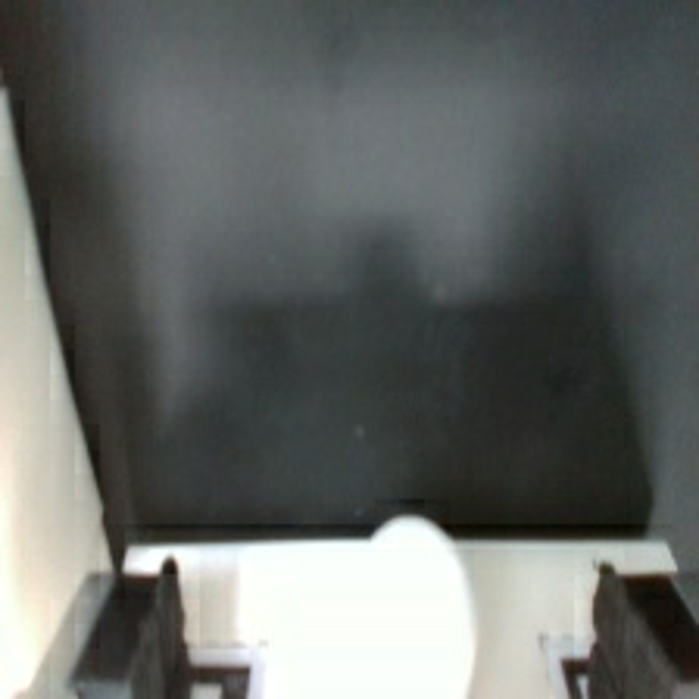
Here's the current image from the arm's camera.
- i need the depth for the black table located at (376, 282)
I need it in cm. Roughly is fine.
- The camera is separated from the black table located at (376, 282) by 9 cm.
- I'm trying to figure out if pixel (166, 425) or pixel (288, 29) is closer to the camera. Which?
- Of pixel (166, 425) and pixel (288, 29), the lower depth value goes to pixel (288, 29).
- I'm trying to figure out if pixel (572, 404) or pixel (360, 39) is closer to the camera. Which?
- Of pixel (572, 404) and pixel (360, 39), nearest the camera position is pixel (360, 39).
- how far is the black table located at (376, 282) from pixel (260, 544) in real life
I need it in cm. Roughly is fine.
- The straight-line distance between pixel (260, 544) and the black table located at (376, 282) is 4 cm.
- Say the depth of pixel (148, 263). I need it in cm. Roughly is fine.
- Pixel (148, 263) lies at roughly 9 cm from the camera.
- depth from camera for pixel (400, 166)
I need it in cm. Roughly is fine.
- The estimated depth of pixel (400, 166) from the camera is 8 cm.
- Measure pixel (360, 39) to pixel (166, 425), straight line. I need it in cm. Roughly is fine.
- The straight-line distance between pixel (360, 39) and pixel (166, 425) is 6 cm.
